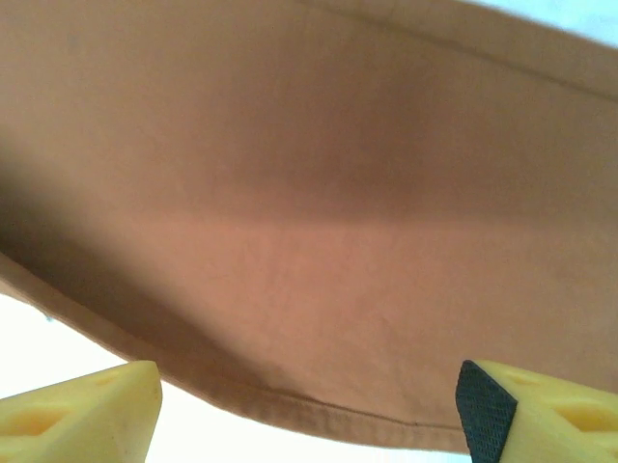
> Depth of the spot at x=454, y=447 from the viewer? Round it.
7in
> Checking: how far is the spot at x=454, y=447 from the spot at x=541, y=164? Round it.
5in
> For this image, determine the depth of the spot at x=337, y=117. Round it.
6in
